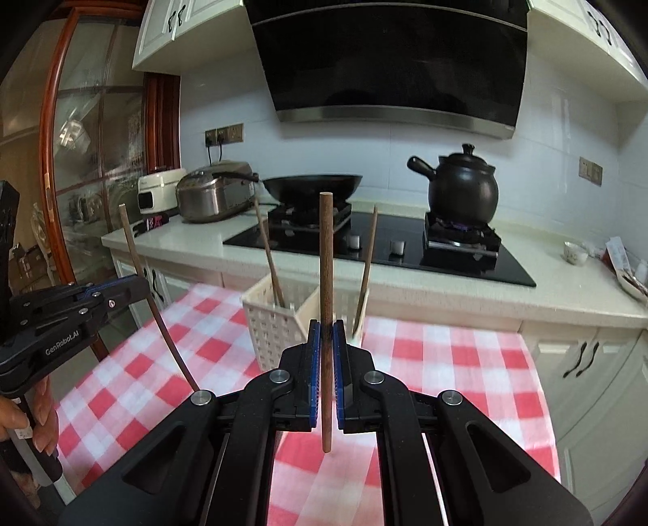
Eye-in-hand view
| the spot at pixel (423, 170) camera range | 592 mm |
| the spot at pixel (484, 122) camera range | 623 mm |
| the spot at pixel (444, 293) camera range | 419 mm |
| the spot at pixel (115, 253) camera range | 816 mm |
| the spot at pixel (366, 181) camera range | 958 mm |
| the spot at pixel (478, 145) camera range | 752 mm |
